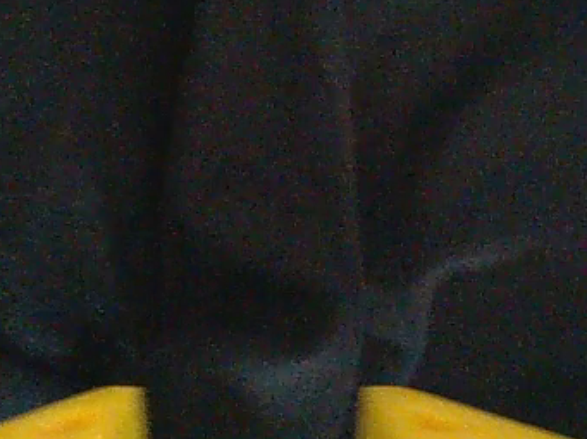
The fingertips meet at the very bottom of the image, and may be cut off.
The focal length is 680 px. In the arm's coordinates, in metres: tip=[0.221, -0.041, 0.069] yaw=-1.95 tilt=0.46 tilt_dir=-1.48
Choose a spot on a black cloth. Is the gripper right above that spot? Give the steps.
Black cloth: at (262, 86)
Spot straight below the gripper: (169, 310)
Offset right in the picture ≈ 0.019 m
Offset up in the picture ≈ 0.041 m
Picture right, in the arm's axes = (cos(yaw), sin(yaw)) = (cos(-1.95), sin(-1.95)) = (-0.370, -0.929)
Picture up, in the arm's axes = (-sin(yaw), cos(yaw)) = (0.929, -0.370)
Move = offset right × picture right + offset up × picture up = 0.019 × (-0.370, -0.929) + 0.041 × (0.929, -0.370) = (0.031, -0.033) m
Goal = tip + move = (0.221, -0.041) + (0.031, -0.033) = (0.252, -0.074) m
Length of the move = √(0.031² + (-0.033)²) = 0.045 m
Lined up (within 0.02 m)? 0.045 ≥ 0.02, so no
